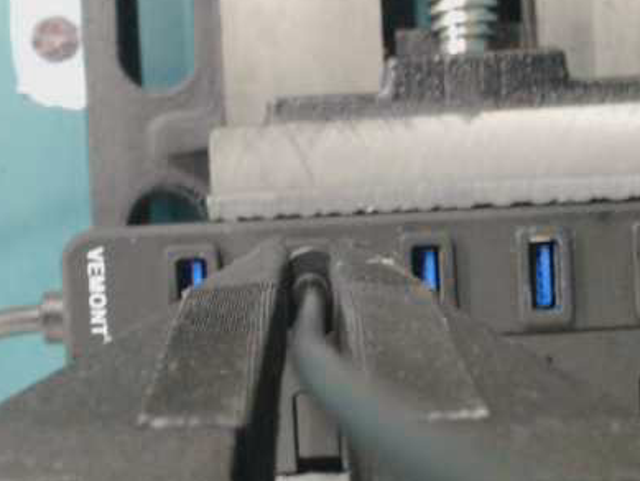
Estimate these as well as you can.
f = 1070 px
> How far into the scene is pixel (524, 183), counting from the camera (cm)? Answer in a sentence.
From the lens, pixel (524, 183) is about 19.1 centimetres away.
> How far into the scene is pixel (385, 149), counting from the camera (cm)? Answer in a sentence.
From the lens, pixel (385, 149) is about 19.1 centimetres away.
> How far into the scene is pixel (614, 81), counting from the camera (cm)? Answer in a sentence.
From the lens, pixel (614, 81) is about 19.8 centimetres away.
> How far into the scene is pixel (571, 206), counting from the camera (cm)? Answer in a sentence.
From the lens, pixel (571, 206) is about 19.1 centimetres away.
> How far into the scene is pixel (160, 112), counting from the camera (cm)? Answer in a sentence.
From the lens, pixel (160, 112) is about 23.4 centimetres away.
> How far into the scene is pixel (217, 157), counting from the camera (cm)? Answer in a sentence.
From the lens, pixel (217, 157) is about 19.1 centimetres away.
